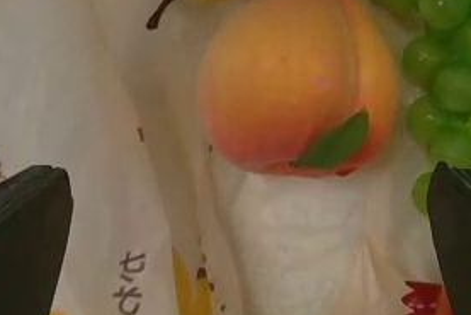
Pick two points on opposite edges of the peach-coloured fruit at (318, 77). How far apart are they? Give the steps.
Actual size ≈ 7.3 cm
Endpoints: (199, 77), (397, 77)
Size in the image = 397 - 199 = 198 px
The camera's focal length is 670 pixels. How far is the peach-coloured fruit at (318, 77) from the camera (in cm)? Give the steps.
Depth = focal length * actual size / size in the image = 670 * 7.3 / 198 = 24.7 cm
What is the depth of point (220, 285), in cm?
29.7
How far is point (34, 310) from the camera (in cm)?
12.7
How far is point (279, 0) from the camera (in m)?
0.242
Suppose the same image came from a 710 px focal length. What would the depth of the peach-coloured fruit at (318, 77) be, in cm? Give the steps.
Depth = focal length * actual size / size in the image = 710 * 7.3 / 198 = 26.2 cm
